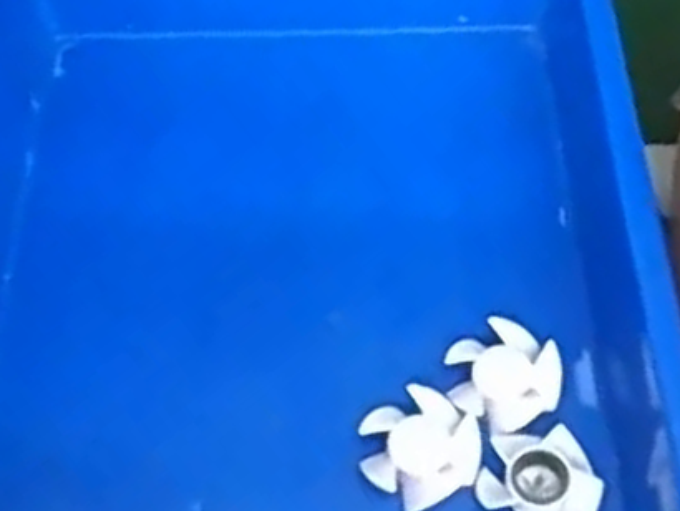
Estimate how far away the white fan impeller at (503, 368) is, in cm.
47.1
